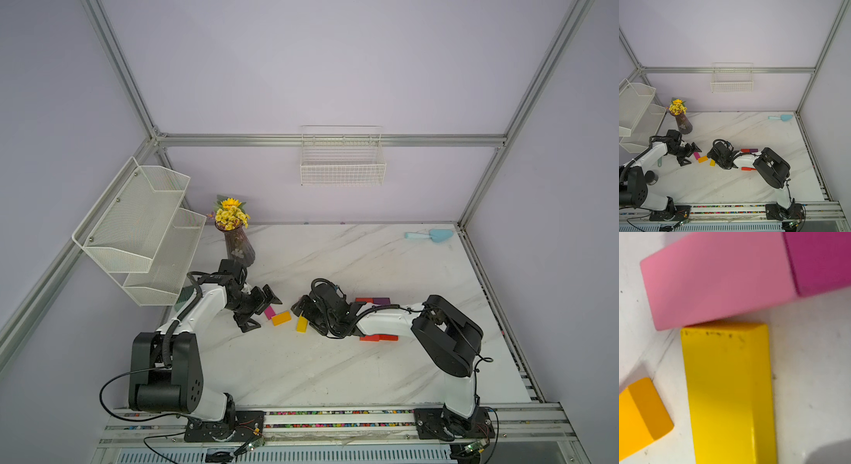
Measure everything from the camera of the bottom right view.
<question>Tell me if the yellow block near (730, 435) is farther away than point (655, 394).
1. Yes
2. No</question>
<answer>2</answer>
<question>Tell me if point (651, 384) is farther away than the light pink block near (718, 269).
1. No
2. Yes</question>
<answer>2</answer>
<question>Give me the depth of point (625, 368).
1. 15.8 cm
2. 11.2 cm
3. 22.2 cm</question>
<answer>1</answer>
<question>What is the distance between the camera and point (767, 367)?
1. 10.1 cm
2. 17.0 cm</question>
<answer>1</answer>
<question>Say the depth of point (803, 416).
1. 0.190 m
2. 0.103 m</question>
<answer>2</answer>
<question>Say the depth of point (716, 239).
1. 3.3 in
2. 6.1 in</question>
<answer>1</answer>
